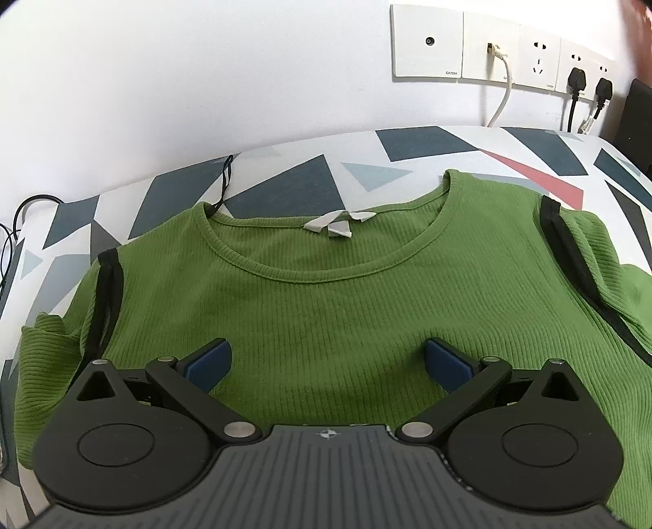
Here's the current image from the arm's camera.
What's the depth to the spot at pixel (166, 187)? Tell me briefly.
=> Its depth is about 29.0 cm.
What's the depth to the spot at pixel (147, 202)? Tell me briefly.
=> Its depth is about 27.7 cm.
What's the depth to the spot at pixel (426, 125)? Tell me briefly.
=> Its depth is about 33.1 cm.
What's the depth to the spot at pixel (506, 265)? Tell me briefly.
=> Its depth is about 16.8 cm.
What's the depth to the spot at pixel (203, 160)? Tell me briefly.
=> Its depth is about 32.2 cm.
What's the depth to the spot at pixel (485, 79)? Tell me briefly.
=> Its depth is about 28.1 cm.
